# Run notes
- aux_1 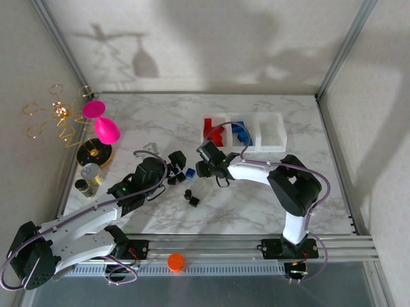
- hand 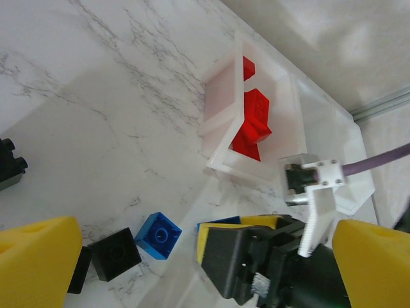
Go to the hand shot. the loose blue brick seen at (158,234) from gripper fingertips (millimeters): 154
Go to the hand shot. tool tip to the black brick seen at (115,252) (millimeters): 141
